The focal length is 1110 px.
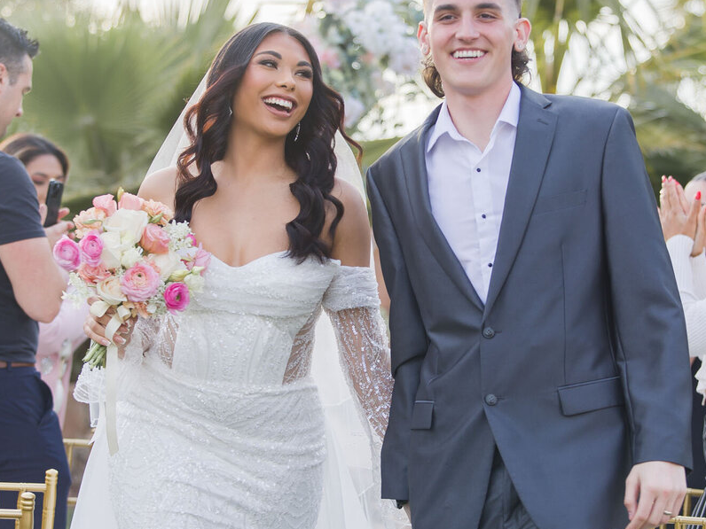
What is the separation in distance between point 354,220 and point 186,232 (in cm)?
67

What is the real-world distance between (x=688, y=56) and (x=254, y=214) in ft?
19.4

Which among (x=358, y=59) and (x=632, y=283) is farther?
(x=358, y=59)

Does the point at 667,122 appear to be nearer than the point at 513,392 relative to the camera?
No

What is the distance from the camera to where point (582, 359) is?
275cm

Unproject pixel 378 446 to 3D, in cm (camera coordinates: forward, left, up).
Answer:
(388, -9, -63)

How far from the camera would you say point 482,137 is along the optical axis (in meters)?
3.02

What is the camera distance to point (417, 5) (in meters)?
6.32

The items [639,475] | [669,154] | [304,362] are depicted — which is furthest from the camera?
[669,154]

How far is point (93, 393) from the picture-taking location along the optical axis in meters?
3.89

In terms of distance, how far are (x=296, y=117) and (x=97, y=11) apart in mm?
4161

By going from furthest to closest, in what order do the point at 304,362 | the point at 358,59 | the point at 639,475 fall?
the point at 358,59
the point at 304,362
the point at 639,475

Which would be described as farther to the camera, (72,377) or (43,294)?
(72,377)

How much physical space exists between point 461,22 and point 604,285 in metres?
0.81

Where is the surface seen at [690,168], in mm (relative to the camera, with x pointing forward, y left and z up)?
(7343, -2251, 639)

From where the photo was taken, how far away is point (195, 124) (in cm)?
395

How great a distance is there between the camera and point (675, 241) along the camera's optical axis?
4.38 meters

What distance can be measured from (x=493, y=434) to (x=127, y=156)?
17.9 feet

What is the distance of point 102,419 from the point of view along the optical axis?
11.9 feet

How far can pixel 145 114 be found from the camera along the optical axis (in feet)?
24.4

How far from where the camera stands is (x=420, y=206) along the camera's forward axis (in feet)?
9.64

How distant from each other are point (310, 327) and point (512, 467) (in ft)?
3.78

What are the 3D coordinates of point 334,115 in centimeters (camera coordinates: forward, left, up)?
(396, 6, 53)
